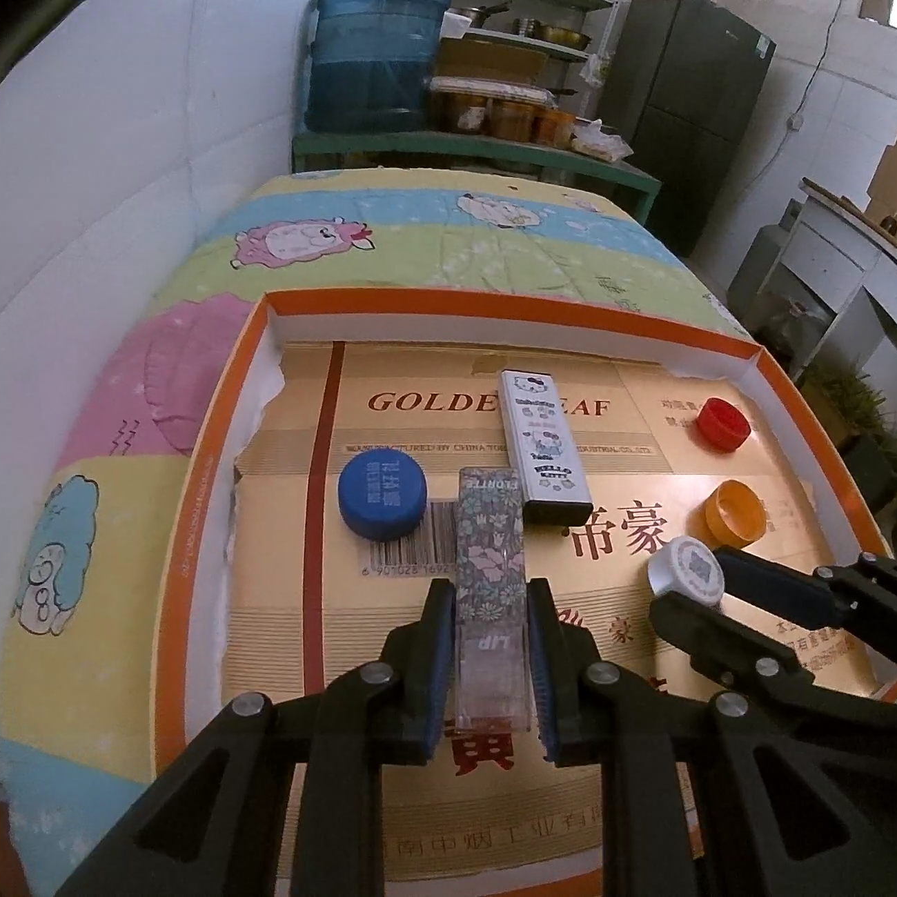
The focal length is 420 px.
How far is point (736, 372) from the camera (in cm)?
24.2
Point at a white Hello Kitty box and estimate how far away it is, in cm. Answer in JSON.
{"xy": [541, 446], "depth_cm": 15.4}
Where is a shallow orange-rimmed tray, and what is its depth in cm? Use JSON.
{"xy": [180, 525], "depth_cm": 9.5}
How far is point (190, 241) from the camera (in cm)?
26.5
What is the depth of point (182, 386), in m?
0.163
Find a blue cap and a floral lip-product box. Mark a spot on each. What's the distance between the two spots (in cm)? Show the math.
Blue cap: pixel (382, 496), depth ~ 12.7 cm
Floral lip-product box: pixel (489, 553), depth ~ 12.0 cm
Offset across the image ~ 3.6 cm
Depth offset = 12.7 - 12.0 = 0.7 cm
Distance = sqrt(offset across the image**2 + depth offset**2) = sqrt(3.6**2 + 0.7**2) = 3.7 cm
